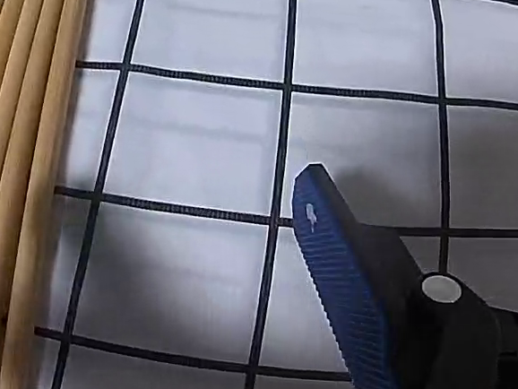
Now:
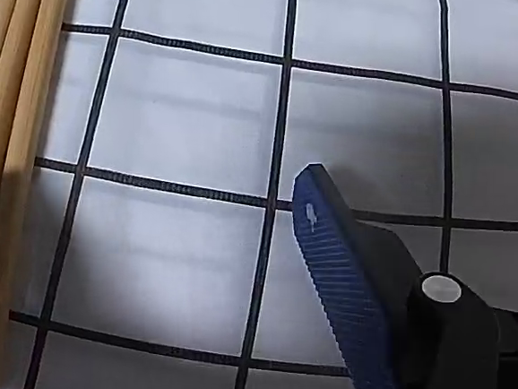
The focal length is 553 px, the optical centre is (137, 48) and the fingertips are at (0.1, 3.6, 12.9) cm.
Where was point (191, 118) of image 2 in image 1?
[199, 144]
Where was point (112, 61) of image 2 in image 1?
[123, 94]
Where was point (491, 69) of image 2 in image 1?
[489, 81]
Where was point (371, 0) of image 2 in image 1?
[369, 23]
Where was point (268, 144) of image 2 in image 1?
[271, 165]
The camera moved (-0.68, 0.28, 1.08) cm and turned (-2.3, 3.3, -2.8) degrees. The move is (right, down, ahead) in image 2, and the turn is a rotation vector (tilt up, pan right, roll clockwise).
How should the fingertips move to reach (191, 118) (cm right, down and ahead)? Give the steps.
In image 1: (199, 144)
Lens distortion: small
Corrected for the turn = (199, 144) rotated by (2.3, -3.3, 2.8) degrees = (162, 123)
Shift in x = 162 - 191 = -29 px
Pixels from centre = 162 - 137 = 25 px
Depth = (focal length × move right - pixels from centre × move ahead) / shift = (553 × (-0.68) - 25 × 1.08) / (-29) = (-376.04 - 27) / (-29) = -403.04 / (-29) = 13.9 cm
Right of the camera = (x - centre x) × depth / focal length = (191 - 137) × 13.9 / 553 = 1.4 cm
Down from the camera = (y - centre y) × depth / focal length = (118 - 48) × 13.9 / 553 = 1.8 cm
Offset = (right, down, depth) - fingertips = (1.4, 1.8, 13.9) - (0.1, 3.6, 12.9) = (1.3, -1.8, 1.0) cm
Between the fingers? maybe
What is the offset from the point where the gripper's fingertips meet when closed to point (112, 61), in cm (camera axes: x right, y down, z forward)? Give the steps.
In image 1: (123, 94)
Lens distortion: small
Corrected for the turn = (123, 94) rotated by (2.3, -3.3, 2.8) degrees = (89, 70)
Shift in x = 89 - 112 = -23 px
Pixels from centre = 89 - 137 = -48 px
Depth = (focal length × move right - pixels from centre × move ahead) / shift = (553 × (-0.68) - (-48) × 1.08) / (-23) = (-376.04 - (-51.84)) / (-23) = -324.2 / (-23) = 14.1 cm
Right of the camera = (x - centre x) × depth / focal length = (112 - 137) × 14.1 / 553 = -0.6 cm
Down from the camera = (y - centre y) × depth / focal length = (61 - 48) × 14.1 / 553 = 0.3 cm
Offset = (right, down, depth) - fingertips = (-0.6, 0.3, 14.1) - (0.1, 3.6, 12.9) = (-0.7, -3.3, 1.2) cm
Between the fingers? no
